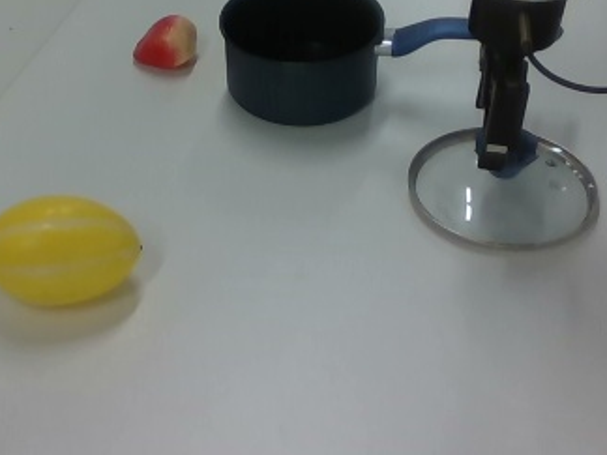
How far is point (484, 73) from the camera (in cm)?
97.3
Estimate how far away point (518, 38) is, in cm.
93.1
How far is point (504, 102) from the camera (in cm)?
93.2
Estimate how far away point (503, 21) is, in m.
0.93
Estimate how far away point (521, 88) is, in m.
0.93
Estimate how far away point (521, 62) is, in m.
0.94
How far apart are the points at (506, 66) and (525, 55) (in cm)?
1.8
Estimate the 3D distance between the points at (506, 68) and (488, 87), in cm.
2.8
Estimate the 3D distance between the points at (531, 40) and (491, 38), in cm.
3.1
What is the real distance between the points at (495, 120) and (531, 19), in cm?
8.8
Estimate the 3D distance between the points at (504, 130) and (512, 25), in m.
0.10
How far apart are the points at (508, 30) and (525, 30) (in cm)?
1.3
